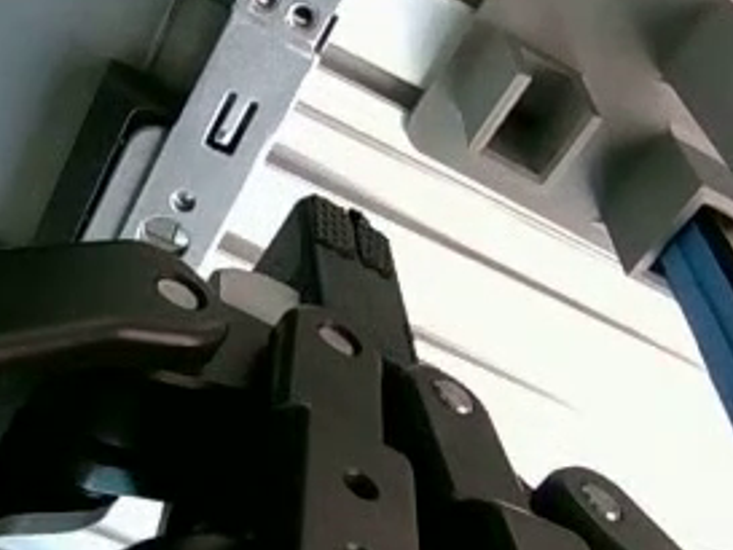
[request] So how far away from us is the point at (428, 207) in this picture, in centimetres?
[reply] Roughly 39.1 centimetres.
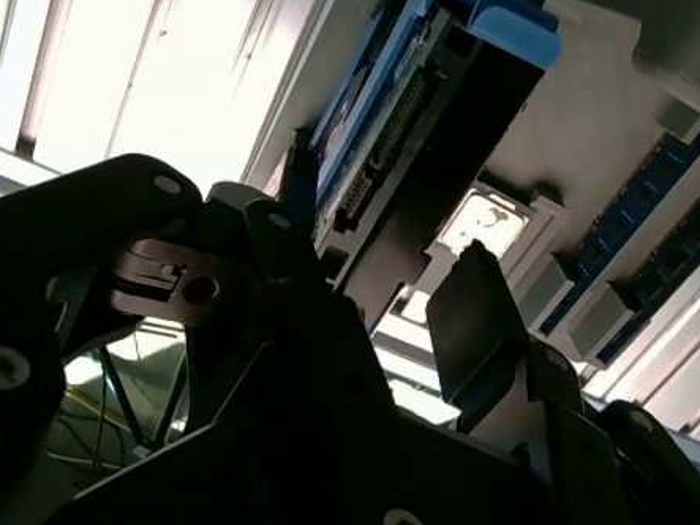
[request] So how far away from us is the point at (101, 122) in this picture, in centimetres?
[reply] Roughly 28.6 centimetres.
